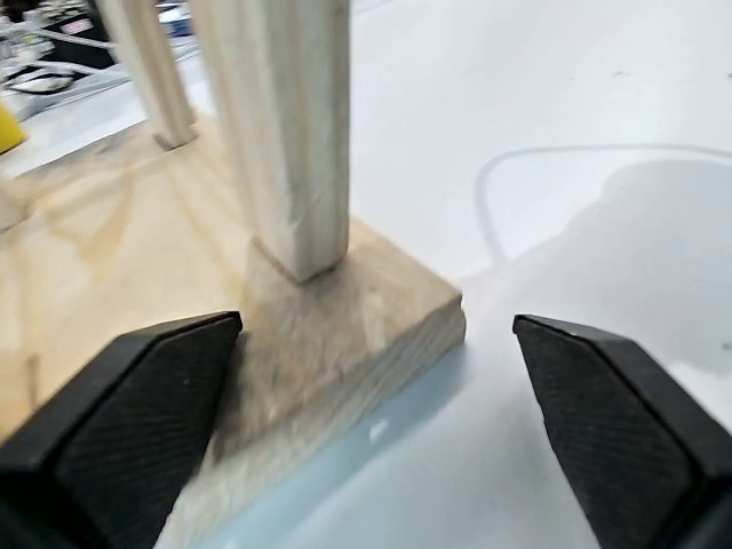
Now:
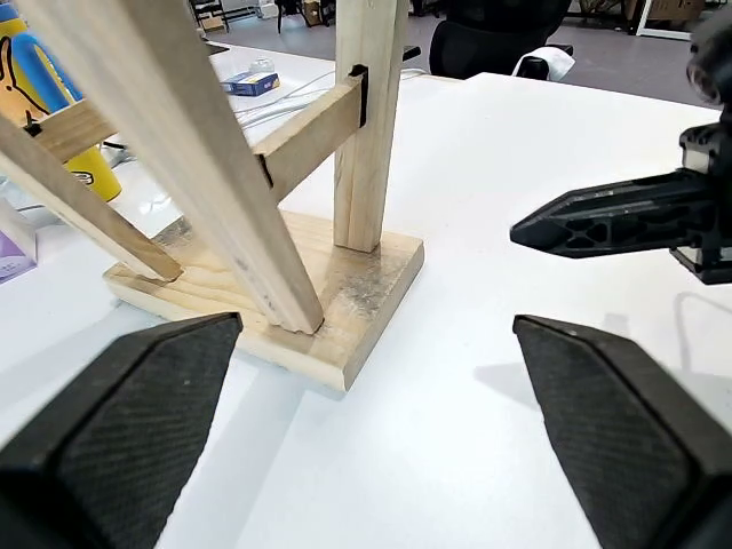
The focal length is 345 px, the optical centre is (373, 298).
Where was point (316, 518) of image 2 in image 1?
out of view
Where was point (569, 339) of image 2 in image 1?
on the gripper
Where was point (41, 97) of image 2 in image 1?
out of view
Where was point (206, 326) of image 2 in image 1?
on the gripper
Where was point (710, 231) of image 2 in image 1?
out of view
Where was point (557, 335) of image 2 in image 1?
on the gripper
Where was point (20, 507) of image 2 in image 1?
on the gripper
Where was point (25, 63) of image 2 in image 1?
out of view
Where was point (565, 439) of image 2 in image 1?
on the gripper
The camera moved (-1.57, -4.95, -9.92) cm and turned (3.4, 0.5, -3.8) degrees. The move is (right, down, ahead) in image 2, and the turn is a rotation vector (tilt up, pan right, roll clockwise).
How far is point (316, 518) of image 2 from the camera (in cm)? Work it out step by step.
Same point in image 1: out of view, so can't triangulate
Depth by eye ≈ 17.5 cm
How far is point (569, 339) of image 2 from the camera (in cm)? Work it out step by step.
Same point in image 1: it moves with the camera, so can't triangulate
Depth by eye ≈ 7.3 cm
